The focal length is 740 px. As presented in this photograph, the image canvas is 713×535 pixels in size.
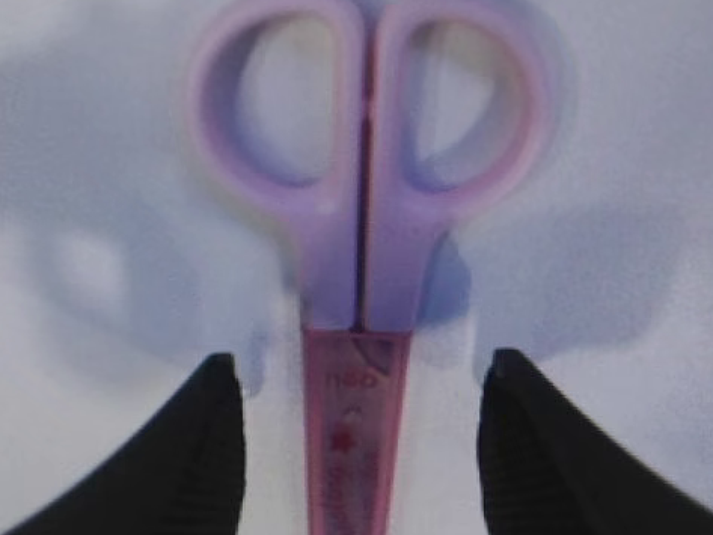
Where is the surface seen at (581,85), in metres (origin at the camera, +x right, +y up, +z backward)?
(0.034, 0.027, -0.109)

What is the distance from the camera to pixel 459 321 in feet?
0.422

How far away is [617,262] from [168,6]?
8.1cm

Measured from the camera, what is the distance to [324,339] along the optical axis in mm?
125

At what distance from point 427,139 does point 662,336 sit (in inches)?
2.16

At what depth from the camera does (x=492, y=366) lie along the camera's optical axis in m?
0.115

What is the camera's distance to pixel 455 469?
14.4 centimetres

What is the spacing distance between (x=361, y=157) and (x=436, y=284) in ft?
0.088

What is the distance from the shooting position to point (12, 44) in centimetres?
10.9

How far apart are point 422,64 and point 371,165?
0.055 ft

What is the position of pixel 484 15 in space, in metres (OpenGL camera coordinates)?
(0.018, 0.036, -0.103)

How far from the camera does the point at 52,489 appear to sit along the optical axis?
14.9 centimetres

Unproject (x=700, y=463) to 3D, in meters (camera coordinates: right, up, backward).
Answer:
(0.064, -0.036, -0.141)

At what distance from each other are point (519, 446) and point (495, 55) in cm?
5.5

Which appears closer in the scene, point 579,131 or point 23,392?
point 579,131

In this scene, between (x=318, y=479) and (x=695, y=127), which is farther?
(x=318, y=479)

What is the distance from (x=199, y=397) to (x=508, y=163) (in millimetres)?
57

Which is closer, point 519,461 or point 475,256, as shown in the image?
point 519,461

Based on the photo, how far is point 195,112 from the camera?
0.110 metres

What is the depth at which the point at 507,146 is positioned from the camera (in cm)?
11.3

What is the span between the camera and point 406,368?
0.431 feet
